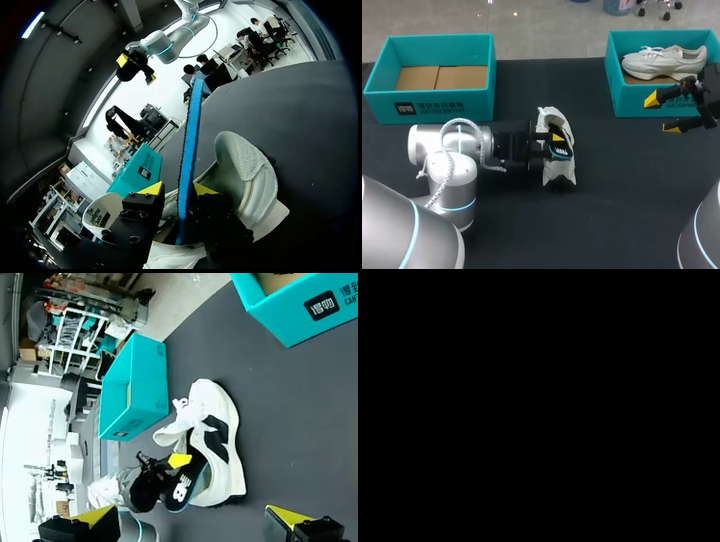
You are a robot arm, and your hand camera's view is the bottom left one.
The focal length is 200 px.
Input: Which one's further back, the shoe at 211,439 or the spot at pixel 49,354? Answer in a sentence.
Output: Between the shoe at 211,439 and the spot at pixel 49,354, the more distant from the lens is the spot at pixel 49,354.
Input: From where this photo was taken, how far away is the spot at pixel 167,417? I need it in feet. Answer in a sentence.
Output: Along the camera's viewing axis, the spot at pixel 167,417 is 2.2 ft out.
Input: So how far away from us is the spot at pixel 72,363 in this picture? I need it in feet. Answer in a sentence.
Output: Relative to the camera, the spot at pixel 72,363 sits at a depth of 14.5 ft.
Input: What distance separates the spot at pixel 86,377 from the camera? I need it in feet. Answer in a sentence.
Output: Along the camera's viewing axis, the spot at pixel 86,377 is 14.6 ft out.
Input: What's the distance to the spot at pixel 164,299 from the camera position? I need it in feet. Answer in a sentence.
Output: The spot at pixel 164,299 lies at roughly 9.4 ft from the camera.
Input: I want to know how far the spot at pixel 196,531 is from the shoe at 211,439. I need it in feet. Answer in a sentence.
Output: The 3D distance between the spot at pixel 196,531 and the shoe at 211,439 comes to 0.9 ft.
Input: Which one is less deep in the scene, the spot at pixel 291,362 or the spot at pixel 196,531? Answer in a sentence.
Output: Out of the spot at pixel 291,362 and the spot at pixel 196,531, closest to the camera is the spot at pixel 291,362.
